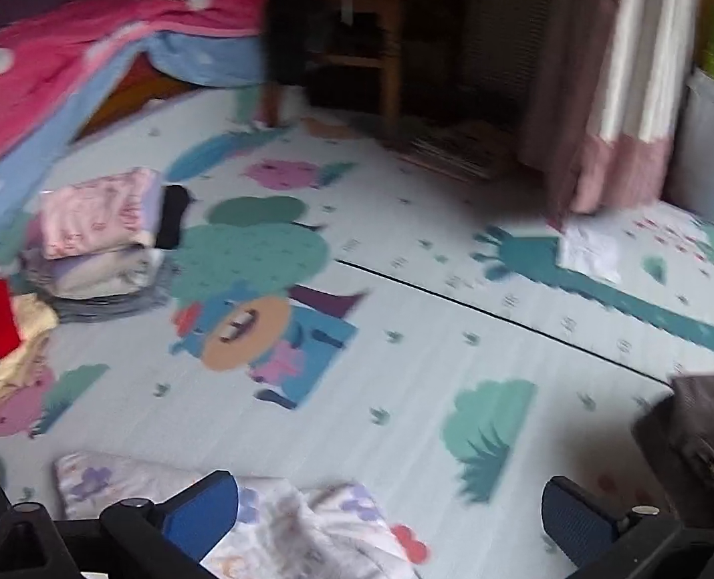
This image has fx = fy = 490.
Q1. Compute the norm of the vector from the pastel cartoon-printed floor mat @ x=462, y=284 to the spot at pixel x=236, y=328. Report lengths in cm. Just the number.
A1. 37.2

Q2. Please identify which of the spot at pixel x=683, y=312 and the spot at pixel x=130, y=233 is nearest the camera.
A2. spot at pixel x=130, y=233

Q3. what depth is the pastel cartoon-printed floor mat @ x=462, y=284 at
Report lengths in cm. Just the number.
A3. 81.6

